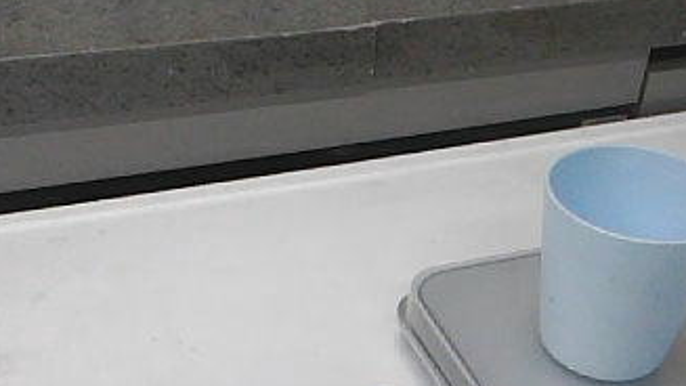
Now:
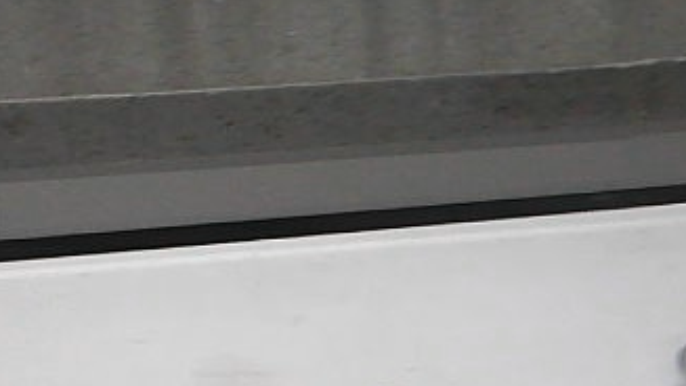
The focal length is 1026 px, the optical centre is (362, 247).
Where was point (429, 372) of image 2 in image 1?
[172, 340]
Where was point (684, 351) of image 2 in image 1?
[403, 302]
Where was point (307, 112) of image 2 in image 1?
[37, 84]
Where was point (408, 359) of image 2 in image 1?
[152, 330]
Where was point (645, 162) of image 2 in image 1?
[378, 117]
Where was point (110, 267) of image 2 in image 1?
out of view
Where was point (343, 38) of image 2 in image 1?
[73, 4]
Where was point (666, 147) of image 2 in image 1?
[396, 102]
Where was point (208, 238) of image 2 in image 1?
out of view
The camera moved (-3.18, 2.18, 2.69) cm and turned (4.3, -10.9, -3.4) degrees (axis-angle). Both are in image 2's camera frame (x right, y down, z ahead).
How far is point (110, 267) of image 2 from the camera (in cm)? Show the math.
Match in image 1: out of view, so can't triangulate
Depth by eye: about 57.1 cm
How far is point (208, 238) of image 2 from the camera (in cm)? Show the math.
Match in image 1: out of view, so can't triangulate
Depth by eye: about 60.3 cm
